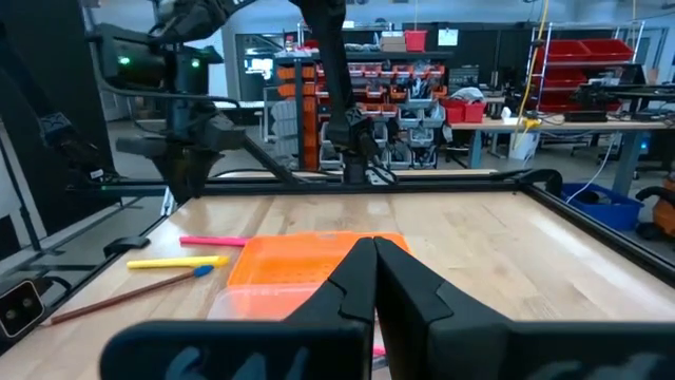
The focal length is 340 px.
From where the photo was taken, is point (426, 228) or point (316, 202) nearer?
point (426, 228)

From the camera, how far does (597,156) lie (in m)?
3.63

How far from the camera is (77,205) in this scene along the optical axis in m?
2.61

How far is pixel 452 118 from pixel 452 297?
7.976ft

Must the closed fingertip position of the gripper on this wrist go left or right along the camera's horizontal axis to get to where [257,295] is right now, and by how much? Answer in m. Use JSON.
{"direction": "left", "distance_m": 0.096}

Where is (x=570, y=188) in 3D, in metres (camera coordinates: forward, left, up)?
(2.501, -1.713, 0.020)

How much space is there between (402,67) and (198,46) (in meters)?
1.90

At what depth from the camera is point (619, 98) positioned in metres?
2.89

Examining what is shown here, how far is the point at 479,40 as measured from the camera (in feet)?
11.87

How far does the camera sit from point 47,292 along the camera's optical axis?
1.252 ft

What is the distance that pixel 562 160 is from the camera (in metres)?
3.56

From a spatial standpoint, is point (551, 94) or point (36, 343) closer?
point (36, 343)

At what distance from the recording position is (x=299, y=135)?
268.7cm

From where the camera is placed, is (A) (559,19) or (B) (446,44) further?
(A) (559,19)

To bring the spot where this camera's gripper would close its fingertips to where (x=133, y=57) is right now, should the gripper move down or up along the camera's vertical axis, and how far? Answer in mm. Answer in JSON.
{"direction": "up", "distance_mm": 177}

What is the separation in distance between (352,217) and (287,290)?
10.66 inches

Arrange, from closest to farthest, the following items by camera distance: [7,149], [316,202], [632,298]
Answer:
1. [632,298]
2. [316,202]
3. [7,149]

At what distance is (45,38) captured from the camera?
225.0 centimetres

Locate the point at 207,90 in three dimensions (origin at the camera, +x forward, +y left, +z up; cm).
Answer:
(46.8, 18.2, 13.9)

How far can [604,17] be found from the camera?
12.959ft

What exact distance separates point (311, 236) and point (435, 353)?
17.18 inches

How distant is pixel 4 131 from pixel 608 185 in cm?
433.9

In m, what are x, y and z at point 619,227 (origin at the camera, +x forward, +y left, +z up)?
(2.226, -1.857, -0.241)

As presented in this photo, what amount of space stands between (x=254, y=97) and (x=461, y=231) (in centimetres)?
430.1

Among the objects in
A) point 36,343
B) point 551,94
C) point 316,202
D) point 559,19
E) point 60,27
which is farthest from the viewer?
point 559,19

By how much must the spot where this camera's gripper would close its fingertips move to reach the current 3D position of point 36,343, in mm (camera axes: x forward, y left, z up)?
(224, 310, -132)

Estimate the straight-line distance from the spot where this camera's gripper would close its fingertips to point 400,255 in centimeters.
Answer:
2.1
